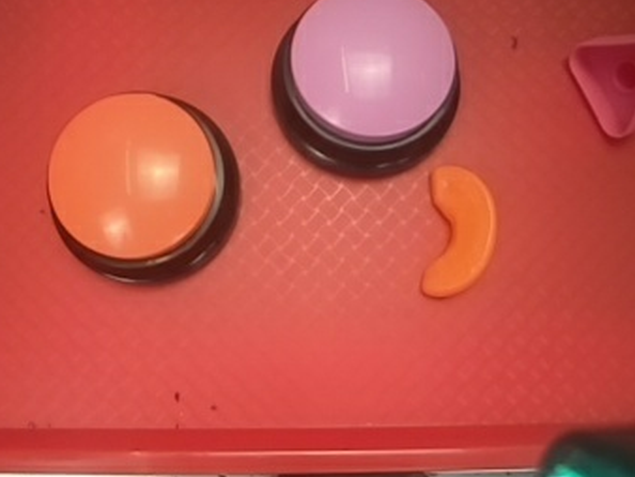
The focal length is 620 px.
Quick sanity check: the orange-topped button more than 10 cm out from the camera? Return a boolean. true
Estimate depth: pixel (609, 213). ~30.2 cm
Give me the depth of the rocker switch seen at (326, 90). I can't tell, because I don't see any rocker switch.
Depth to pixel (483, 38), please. ~31.3 cm
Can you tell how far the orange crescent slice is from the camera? ~29.1 cm
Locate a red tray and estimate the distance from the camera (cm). (299, 393), 28.1 cm
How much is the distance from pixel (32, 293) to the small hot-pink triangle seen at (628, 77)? ~29.9 cm
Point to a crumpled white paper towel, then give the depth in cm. I can't spot any crumpled white paper towel.
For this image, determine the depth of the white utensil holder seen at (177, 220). I don't see the white utensil holder anywhere in the frame.
